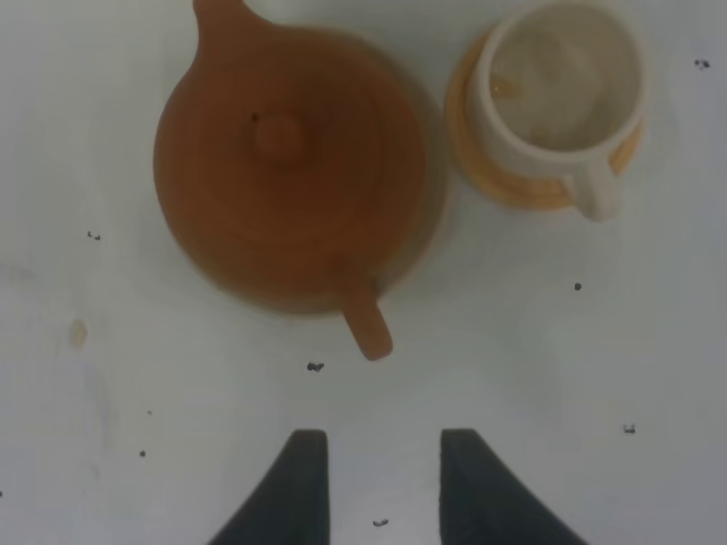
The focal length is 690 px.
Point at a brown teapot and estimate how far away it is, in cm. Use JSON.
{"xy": [290, 170], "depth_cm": 19.6}
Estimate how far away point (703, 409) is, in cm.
25.4
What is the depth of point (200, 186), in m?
0.20
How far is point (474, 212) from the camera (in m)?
0.26
